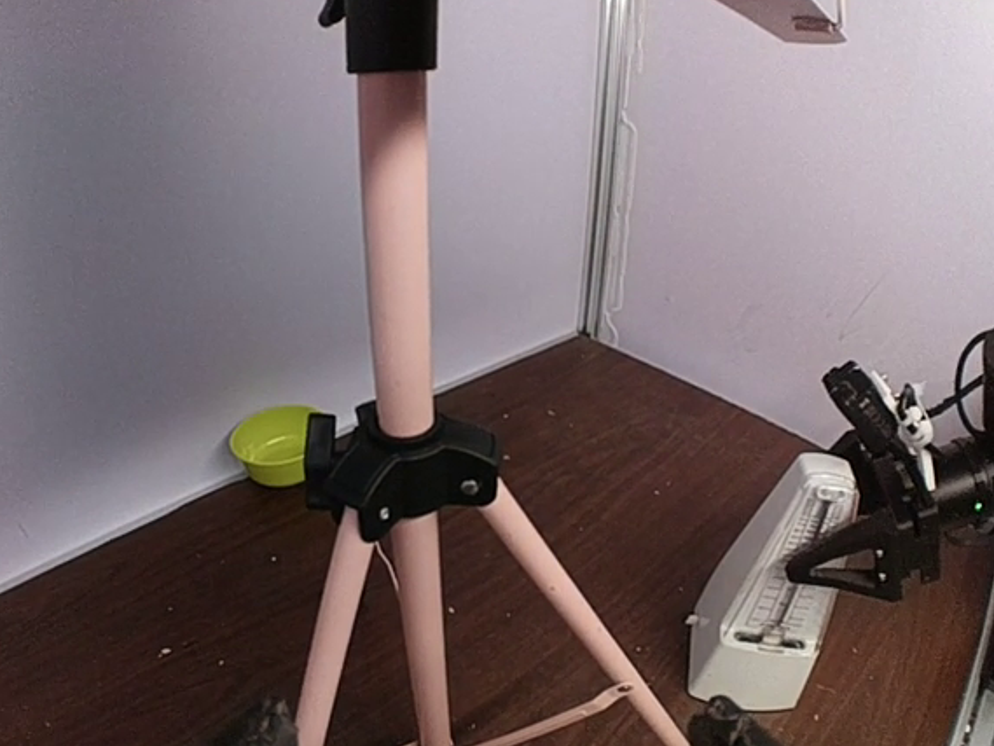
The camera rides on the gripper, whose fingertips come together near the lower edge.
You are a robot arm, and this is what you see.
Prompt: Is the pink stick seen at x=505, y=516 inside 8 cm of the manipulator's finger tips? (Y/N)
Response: N

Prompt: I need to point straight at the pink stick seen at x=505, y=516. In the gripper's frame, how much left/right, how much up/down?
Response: right by 0.4 cm, down by 3.1 cm

